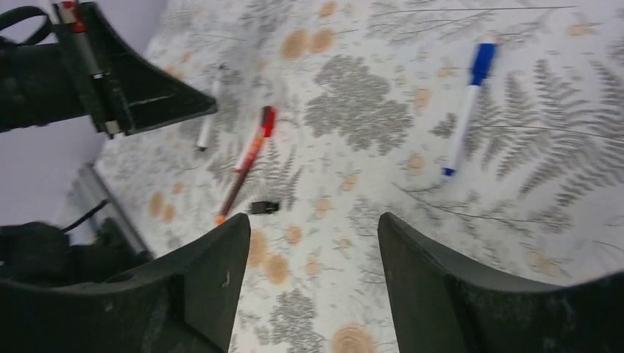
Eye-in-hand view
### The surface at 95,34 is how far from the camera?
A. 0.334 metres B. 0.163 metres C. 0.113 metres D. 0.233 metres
D.

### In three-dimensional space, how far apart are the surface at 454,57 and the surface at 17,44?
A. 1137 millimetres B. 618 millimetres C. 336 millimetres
C.

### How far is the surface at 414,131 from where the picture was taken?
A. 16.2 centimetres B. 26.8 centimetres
B.

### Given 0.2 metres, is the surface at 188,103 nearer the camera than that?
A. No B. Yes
A.

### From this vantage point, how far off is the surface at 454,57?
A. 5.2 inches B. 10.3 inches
B.

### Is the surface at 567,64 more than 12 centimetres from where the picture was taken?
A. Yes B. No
A.

